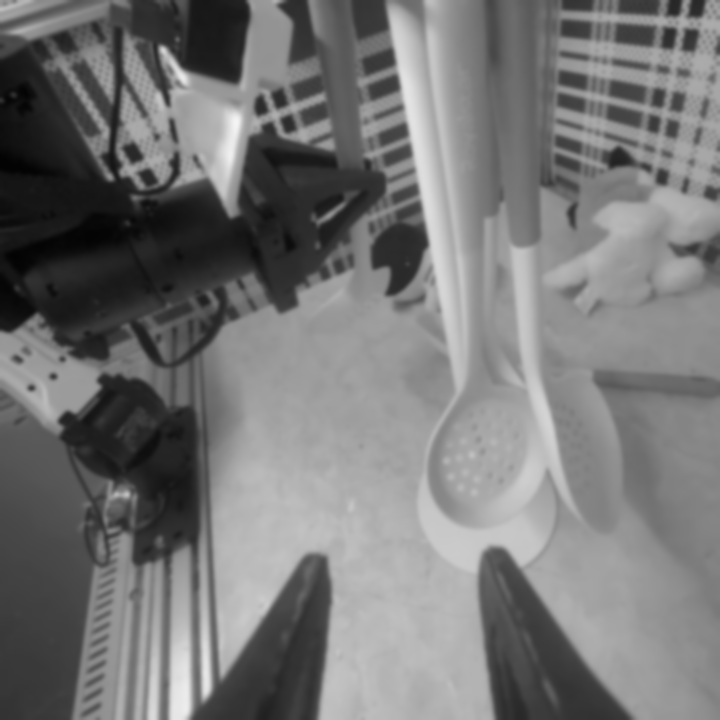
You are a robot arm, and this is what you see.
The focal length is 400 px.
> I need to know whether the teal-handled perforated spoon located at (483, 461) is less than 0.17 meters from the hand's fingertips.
No.
